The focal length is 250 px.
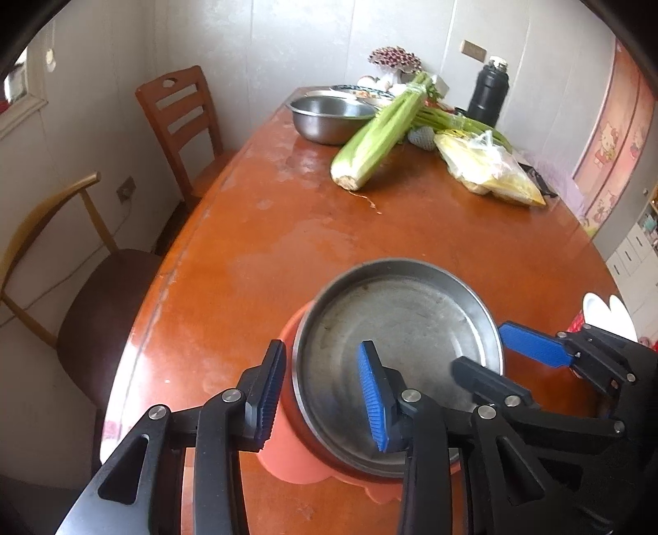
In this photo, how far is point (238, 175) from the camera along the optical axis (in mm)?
323

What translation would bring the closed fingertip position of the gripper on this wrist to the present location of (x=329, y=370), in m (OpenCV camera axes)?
(0.003, 0.017, 0.011)

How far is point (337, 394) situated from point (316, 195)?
9.33 inches

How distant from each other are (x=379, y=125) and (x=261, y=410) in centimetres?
36.0

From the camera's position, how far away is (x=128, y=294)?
0.517 m

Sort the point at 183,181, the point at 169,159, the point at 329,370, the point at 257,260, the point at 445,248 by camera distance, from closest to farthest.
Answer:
the point at 329,370
the point at 257,260
the point at 445,248
the point at 169,159
the point at 183,181

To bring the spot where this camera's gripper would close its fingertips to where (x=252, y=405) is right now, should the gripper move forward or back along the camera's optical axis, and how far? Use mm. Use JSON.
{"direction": "back", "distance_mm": 55}

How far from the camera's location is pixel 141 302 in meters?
0.512

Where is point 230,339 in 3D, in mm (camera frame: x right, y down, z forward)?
(-72, 44, 181)

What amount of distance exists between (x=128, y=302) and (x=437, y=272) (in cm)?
67.1

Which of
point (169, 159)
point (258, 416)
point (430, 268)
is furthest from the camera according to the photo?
point (169, 159)

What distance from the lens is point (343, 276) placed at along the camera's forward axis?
157mm

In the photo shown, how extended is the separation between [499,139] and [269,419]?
75.6cm

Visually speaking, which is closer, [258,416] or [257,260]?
[258,416]

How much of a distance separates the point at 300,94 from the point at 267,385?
2.784 ft

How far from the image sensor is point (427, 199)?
321 millimetres

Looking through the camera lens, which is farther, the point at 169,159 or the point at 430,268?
the point at 169,159

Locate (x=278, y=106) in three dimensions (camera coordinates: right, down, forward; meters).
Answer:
(-0.201, -0.763, 0.904)

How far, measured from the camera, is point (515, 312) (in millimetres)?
216

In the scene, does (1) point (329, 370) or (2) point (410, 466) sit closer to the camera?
(2) point (410, 466)

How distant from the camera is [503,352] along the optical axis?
129 mm

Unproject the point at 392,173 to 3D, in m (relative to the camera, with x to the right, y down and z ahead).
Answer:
(0.104, -0.166, 0.355)

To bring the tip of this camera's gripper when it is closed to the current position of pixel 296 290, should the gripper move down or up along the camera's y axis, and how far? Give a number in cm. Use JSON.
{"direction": "up", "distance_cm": 2.7}

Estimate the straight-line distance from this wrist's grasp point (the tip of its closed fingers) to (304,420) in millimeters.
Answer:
44

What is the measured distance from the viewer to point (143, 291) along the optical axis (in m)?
0.530

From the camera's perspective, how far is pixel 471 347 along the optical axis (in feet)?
0.499
